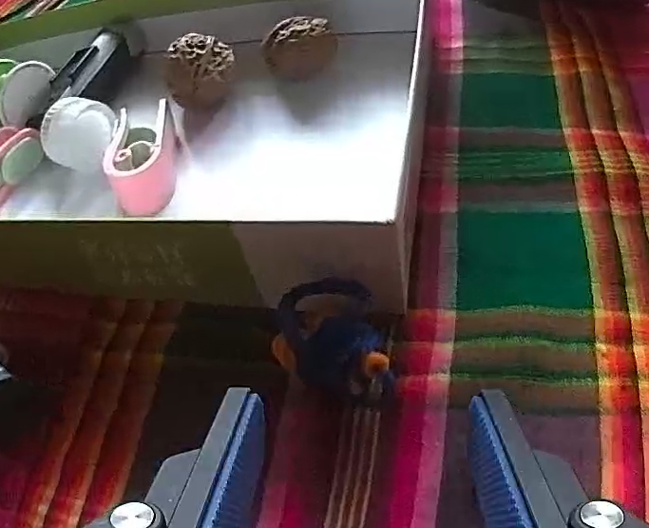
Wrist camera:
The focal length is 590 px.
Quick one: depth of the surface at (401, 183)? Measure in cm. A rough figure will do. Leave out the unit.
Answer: 13
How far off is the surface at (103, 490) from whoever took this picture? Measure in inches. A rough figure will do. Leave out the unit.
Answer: 5
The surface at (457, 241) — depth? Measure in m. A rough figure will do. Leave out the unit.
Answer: 0.16
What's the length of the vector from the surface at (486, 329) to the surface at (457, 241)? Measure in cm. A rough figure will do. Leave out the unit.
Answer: 3
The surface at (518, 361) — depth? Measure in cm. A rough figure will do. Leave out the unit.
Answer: 13
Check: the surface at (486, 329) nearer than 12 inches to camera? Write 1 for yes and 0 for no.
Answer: 1
